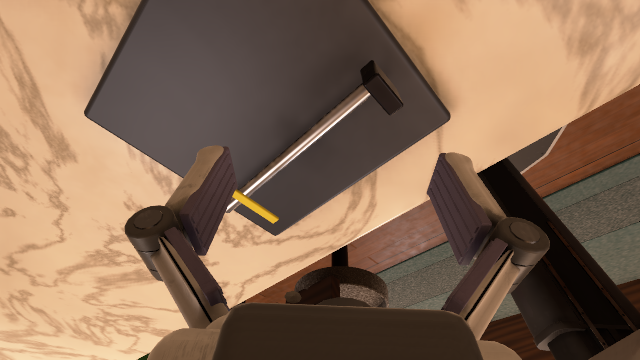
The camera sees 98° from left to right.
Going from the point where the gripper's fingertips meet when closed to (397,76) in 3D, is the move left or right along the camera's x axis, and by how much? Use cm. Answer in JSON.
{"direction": "right", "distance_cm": 5.4}

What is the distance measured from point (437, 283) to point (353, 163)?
219.7 centimetres

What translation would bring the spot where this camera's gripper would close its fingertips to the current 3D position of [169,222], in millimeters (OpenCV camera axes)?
(-55, 19, -45)

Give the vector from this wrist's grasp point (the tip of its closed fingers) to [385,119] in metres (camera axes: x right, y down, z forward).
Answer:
(0.051, -0.047, 0.105)

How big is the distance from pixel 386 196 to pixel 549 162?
5.117 feet

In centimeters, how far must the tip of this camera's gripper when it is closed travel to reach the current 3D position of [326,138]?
12.3

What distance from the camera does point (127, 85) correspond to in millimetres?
230

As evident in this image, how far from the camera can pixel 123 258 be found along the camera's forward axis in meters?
0.415

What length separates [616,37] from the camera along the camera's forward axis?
210 millimetres

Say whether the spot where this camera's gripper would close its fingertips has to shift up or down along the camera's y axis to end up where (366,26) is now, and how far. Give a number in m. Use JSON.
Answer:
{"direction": "up", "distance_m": 0.103}

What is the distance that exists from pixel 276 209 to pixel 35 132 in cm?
25.3

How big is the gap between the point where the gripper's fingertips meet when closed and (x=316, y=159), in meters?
0.135

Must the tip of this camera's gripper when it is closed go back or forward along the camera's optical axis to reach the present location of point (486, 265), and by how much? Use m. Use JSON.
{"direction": "back", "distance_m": 0.055}

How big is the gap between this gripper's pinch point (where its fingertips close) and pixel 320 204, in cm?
17.6

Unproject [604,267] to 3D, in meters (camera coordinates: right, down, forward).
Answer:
(1.961, 0.603, 1.922)

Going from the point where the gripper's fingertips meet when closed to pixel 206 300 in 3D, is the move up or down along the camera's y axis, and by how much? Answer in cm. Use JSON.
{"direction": "down", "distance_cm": 3.8}

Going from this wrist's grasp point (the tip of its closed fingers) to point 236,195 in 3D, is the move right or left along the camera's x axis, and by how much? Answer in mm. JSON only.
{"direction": "left", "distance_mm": 74}

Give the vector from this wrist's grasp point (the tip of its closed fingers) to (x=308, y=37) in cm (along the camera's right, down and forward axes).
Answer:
(-1.4, -9.8, 6.6)

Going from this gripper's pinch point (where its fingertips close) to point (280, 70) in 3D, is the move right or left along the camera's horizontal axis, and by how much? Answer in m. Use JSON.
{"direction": "left", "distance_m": 0.037}

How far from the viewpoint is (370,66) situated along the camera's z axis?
0.185 metres
